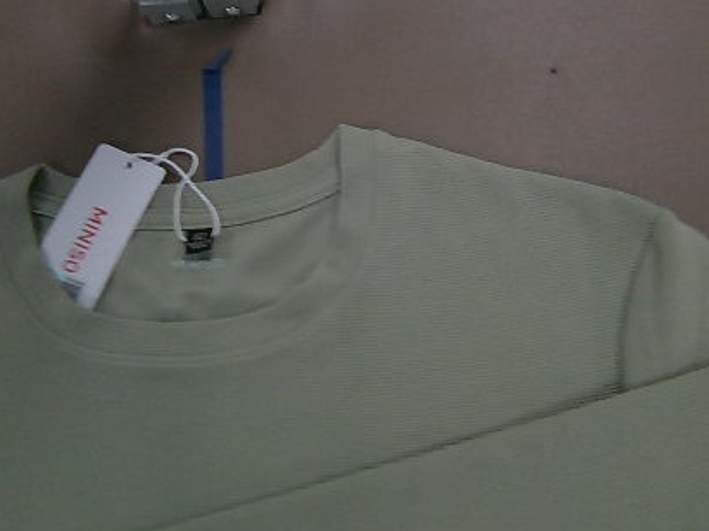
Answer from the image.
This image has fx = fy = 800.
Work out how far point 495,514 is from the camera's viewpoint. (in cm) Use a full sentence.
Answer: The distance from the camera to point 495,514 is 37.7 cm.
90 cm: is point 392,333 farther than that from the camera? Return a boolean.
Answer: false
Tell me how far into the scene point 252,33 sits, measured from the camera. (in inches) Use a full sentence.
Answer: The camera sees point 252,33 at a depth of 17.3 in.
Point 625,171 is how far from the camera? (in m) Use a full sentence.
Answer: Relative to the camera, point 625,171 sits at a depth of 0.411 m.
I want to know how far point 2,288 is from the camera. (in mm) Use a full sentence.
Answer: From the viewpoint of this photo, point 2,288 is 417 mm away.
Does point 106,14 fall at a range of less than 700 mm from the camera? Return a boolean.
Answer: true
